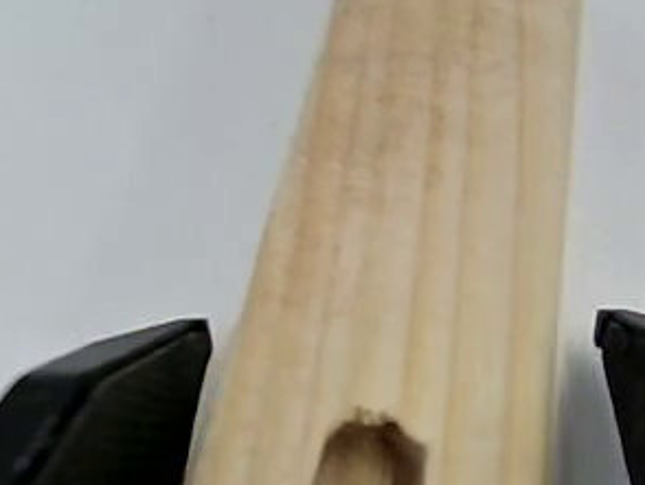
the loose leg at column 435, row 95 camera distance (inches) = 4
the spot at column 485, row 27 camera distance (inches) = 4
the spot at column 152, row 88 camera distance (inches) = 5
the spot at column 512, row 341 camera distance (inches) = 3
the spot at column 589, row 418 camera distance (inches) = 4
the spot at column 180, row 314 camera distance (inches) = 4
